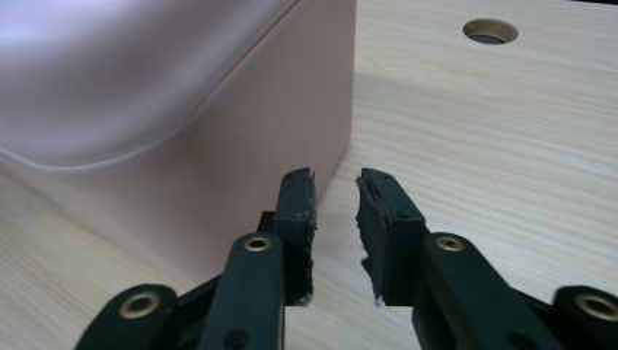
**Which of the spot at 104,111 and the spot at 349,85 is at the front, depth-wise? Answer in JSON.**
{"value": "spot at 104,111"}

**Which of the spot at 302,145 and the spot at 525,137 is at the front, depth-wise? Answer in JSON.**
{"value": "spot at 302,145"}

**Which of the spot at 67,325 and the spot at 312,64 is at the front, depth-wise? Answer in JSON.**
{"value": "spot at 312,64"}

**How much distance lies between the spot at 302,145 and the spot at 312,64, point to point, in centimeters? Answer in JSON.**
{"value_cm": 4.1}

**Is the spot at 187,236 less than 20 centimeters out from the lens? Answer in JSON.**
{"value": true}

